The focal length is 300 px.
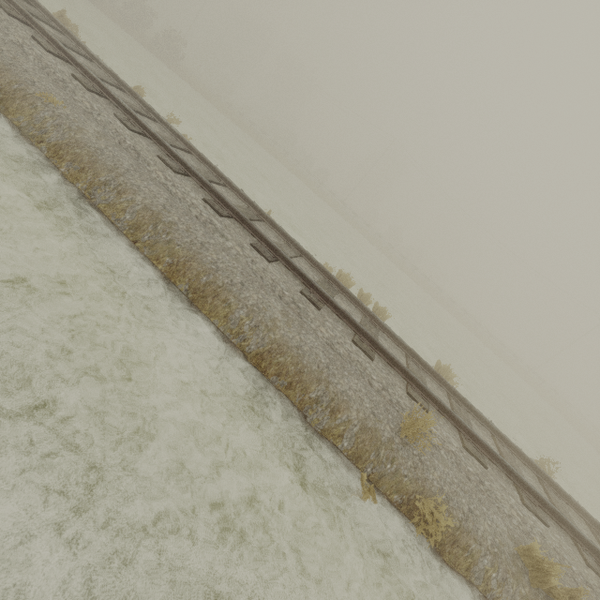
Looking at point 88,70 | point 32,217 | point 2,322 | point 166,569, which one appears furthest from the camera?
point 88,70

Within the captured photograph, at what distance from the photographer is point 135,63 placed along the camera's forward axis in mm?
21000

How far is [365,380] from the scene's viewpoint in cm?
536

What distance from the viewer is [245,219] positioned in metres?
6.54

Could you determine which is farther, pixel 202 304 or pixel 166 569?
pixel 202 304

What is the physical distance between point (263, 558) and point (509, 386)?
88.8ft

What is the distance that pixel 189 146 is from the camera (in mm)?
8328

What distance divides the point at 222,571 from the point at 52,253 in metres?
4.66

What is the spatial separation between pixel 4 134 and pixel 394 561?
29.4 ft

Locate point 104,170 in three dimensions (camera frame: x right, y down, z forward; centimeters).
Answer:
(-335, -222, 514)

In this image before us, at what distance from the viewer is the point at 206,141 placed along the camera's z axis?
59.7ft

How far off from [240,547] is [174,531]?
2.45 ft

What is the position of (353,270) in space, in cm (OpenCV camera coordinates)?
(335, -184, 1866)

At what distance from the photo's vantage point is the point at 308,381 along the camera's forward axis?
4.60m

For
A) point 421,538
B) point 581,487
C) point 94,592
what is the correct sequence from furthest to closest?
point 581,487, point 421,538, point 94,592

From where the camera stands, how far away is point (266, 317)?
16.0ft

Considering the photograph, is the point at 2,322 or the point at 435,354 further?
the point at 435,354

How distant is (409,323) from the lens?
57.8 feet

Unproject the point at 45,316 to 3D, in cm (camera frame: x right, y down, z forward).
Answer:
(-310, 20, 365)

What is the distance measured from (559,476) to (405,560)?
49.1 feet

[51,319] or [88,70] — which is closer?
[51,319]

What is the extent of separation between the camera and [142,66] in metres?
21.9
